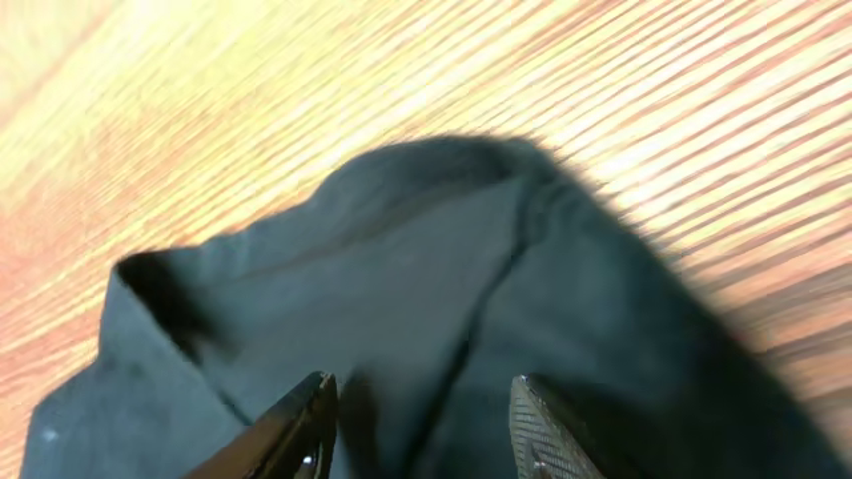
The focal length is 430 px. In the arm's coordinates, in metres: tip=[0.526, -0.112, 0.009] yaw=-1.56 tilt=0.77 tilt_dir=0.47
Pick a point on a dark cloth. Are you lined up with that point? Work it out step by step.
Dark cloth: pixel (450, 277)
Where the gripper would land if it went straight down: (446, 389)
Error right in the picture ≈ 0.002 m
Error up in the picture ≈ 0.028 m
Picture right, in the arm's axes = (cos(yaw), sin(yaw)) = (cos(-1.56), sin(-1.56)) = (0.011, -1.000)
Picture up, in the arm's axes = (-sin(yaw), cos(yaw)) = (1.000, 0.011)
Move = error right * picture right + error up * picture up = 0.002 * (0.011, -1.000) + 0.028 * (1.000, 0.011) = (0.028, -0.002) m
Target = tip + move = (0.526, -0.112) + (0.028, -0.002) = (0.554, -0.114) m
Distance to move = sqrt(0.028^2 + (-0.002)^2) = 0.028 m
Lined up (within 0.02 m)? 0.028 >= 0.02, so no
